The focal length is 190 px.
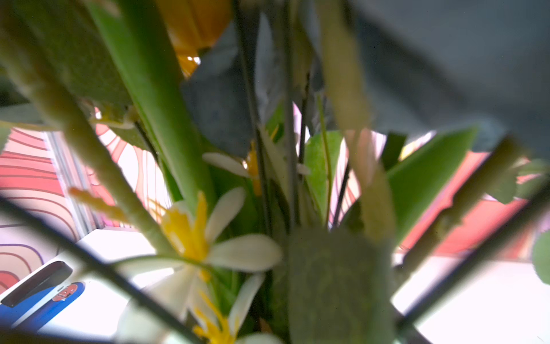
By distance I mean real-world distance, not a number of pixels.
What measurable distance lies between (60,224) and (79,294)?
0.228m

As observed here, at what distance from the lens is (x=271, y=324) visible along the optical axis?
0.239ft

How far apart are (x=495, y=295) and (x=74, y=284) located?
72.3 centimetres

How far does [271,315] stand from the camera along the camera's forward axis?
7.3 centimetres

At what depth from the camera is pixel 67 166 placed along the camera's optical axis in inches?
17.31

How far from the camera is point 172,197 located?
83mm

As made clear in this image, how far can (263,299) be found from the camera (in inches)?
2.99

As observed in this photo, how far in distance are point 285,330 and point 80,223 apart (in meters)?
0.647

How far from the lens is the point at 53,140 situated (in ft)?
1.365

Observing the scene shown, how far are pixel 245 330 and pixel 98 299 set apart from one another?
1.282 feet

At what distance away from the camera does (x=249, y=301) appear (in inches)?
3.01

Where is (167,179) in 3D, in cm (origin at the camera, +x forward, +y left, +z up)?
(8.1, 4.6, -0.4)

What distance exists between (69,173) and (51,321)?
296mm

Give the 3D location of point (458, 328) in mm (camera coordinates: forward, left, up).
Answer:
(283, -269, -221)

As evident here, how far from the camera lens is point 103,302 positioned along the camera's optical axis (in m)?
0.311

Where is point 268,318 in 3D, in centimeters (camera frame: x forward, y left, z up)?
(7.1, 0.3, -5.2)

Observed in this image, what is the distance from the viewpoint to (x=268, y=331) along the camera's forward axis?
72 millimetres
